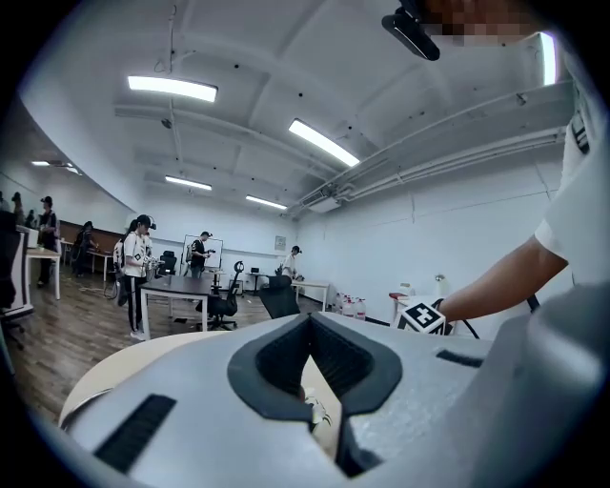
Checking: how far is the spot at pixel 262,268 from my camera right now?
approximately 5269 millimeters
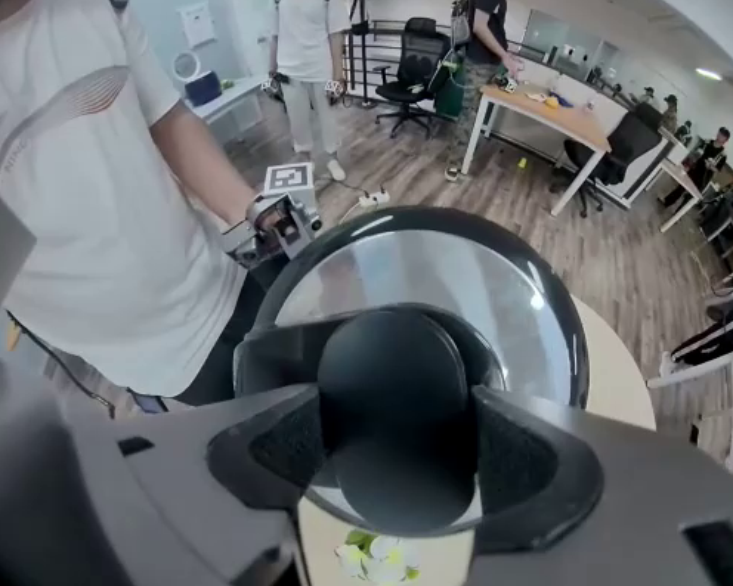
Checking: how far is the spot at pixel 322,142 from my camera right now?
approximately 1612 millimeters
